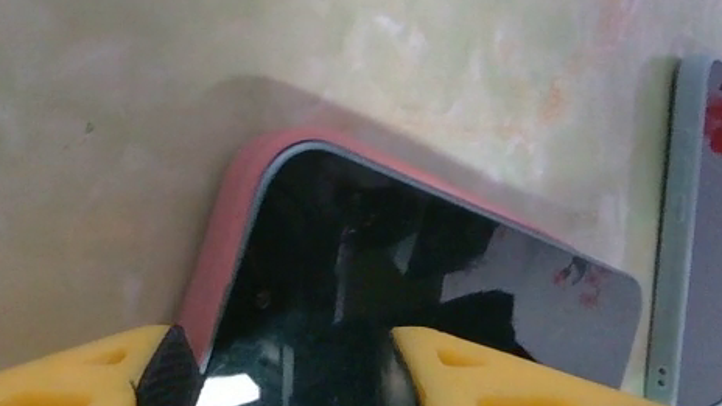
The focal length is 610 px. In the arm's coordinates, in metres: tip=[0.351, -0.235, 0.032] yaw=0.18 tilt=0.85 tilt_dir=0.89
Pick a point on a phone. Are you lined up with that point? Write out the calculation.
Phone: pixel (713, 111)
Where the gripper would land if lowered vertically: (245, 304)
Error right in the image ≈ 0.228 m
Error up in the image ≈ 0.038 m
Image right, in the arm's axes = (cos(yaw), sin(yaw)) = (cos(0.18), sin(0.18)) = (0.984, 0.179)
Image up, in the arm's axes = (-sin(yaw), cos(yaw)) = (-0.179, 0.984)
Move = error right × image right + error up × image up = 0.228 × (0.984, 0.179) + 0.038 × (-0.179, 0.984) = (0.218, 0.078) m
New position = tip + move = (0.351, -0.235) + (0.218, 0.078) = (0.569, -0.157) m
Length of the move = √(0.218² + 0.078²) = 0.232 m
Lined up (within 0.02 m)? 0.232 ≥ 0.02, so no
